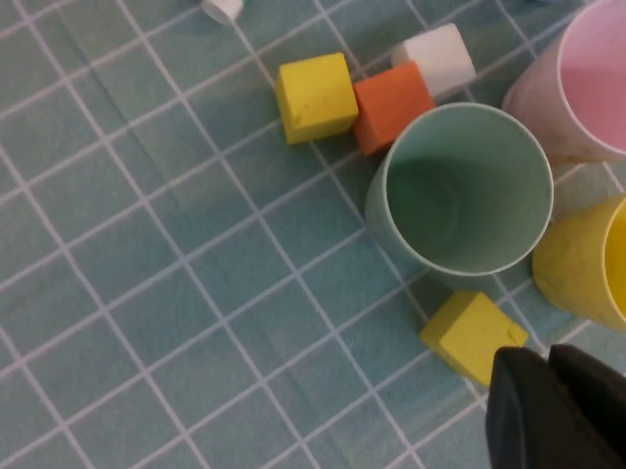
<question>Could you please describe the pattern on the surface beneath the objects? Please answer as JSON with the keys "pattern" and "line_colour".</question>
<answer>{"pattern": "grid of squares", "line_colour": "light grey"}</answer>
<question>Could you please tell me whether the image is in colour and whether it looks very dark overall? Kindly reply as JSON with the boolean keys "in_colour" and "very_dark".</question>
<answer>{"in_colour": true, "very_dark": false}</answer>
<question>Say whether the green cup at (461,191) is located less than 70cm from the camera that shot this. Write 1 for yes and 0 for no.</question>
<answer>1</answer>
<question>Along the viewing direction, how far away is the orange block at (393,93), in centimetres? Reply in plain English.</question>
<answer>Looking through the camera, the orange block at (393,93) is about 30.7cm away.</answer>
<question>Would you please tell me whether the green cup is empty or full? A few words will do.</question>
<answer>It looks empty.</answer>
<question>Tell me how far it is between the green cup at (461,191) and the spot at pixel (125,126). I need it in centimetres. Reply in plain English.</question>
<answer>The real-world distance between the green cup at (461,191) and the spot at pixel (125,126) is approximately 18.7cm.</answer>
